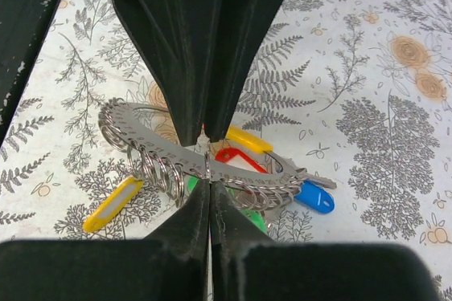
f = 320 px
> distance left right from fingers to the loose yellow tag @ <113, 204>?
From here, 0.059 m to the left.
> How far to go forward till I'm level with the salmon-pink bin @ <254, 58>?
I can't tell, because I don't see any salmon-pink bin.
